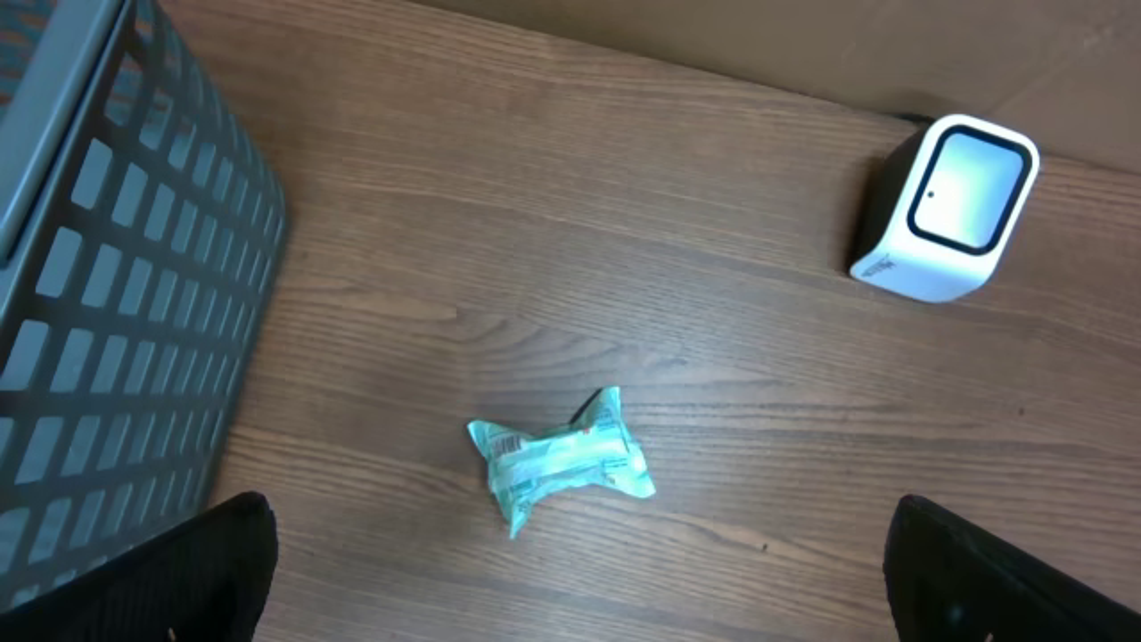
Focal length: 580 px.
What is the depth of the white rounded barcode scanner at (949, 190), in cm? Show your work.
Real span: about 13.6 cm
Endpoints: (906, 294), (980, 120)
Span in pixels = sqrt((980 - 906)^2 + (294 - 120)^2) = 189 px
Depth = focal length * real span / span in pixels = 580 * 13.6 / 189 = 41.7 cm
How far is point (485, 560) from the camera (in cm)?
43.3
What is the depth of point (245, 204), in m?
0.36
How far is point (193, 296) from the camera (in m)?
0.32
